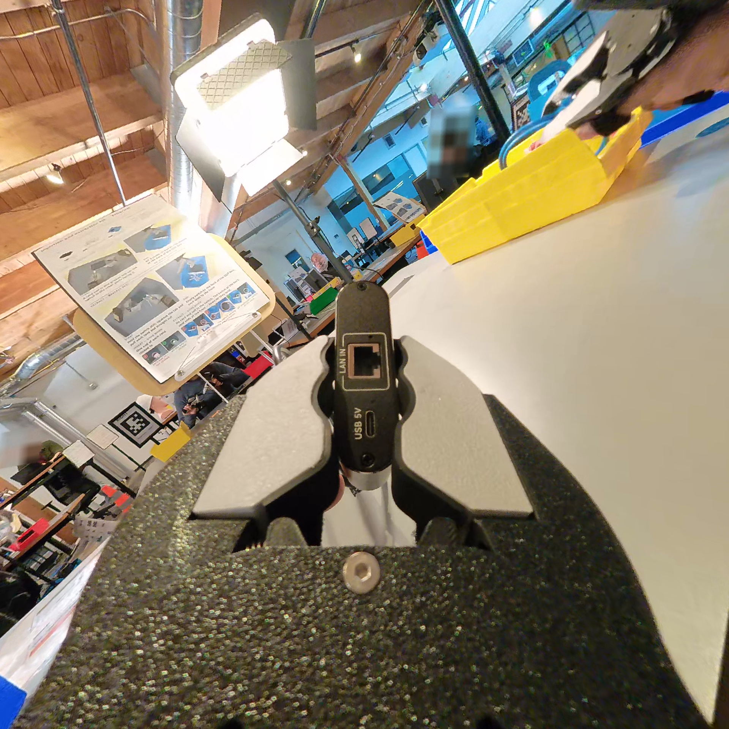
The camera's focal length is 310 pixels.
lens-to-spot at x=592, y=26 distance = 4.4 m.
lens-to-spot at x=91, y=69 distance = 2.6 m.
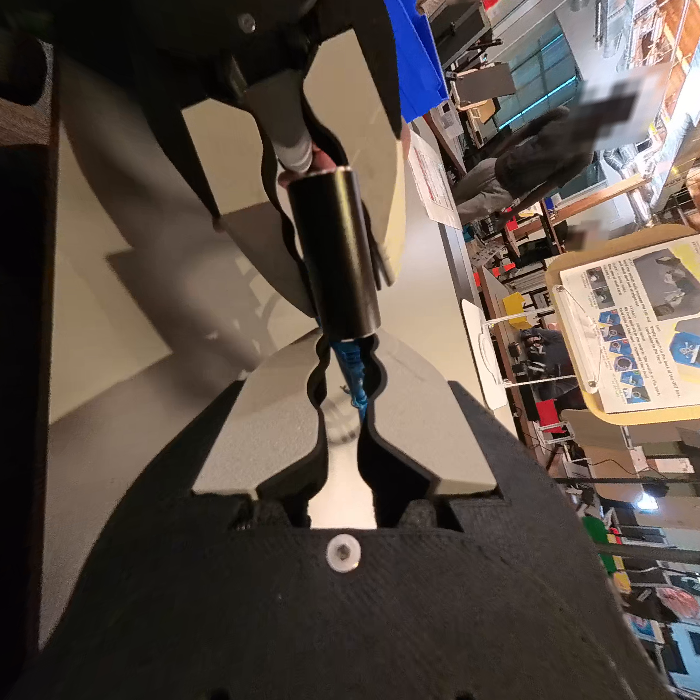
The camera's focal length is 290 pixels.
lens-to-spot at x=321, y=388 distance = 0.1 m.
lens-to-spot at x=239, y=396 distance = 0.1 m.
